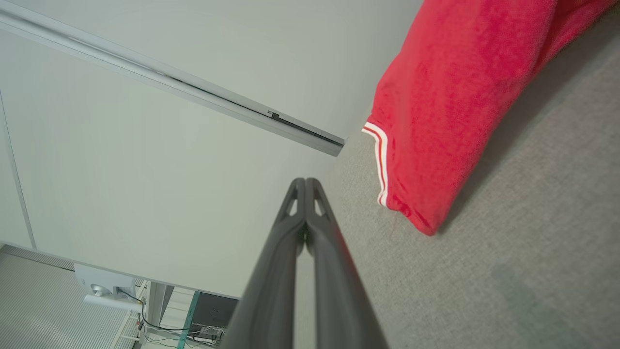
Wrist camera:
How far back is the point at (451, 40) relative to the point at (543, 254), as seen by the camera, in centimeters?
Answer: 3.7 centimeters
Which lies at a shorter distance from the camera: the point at (445, 274) or the point at (228, 89)?
Answer: The point at (445, 274)
Which has the lower depth value, the point at (466, 287) or the point at (101, 167)?
Answer: The point at (466, 287)
If you measured straight from the point at (117, 237) to the point at (543, 254) with a ruler, what would you get, in centimeters?
Answer: 128.4 centimeters
distance from camera to the point at (117, 237), in centimeters?
Answer: 98.1 centimeters
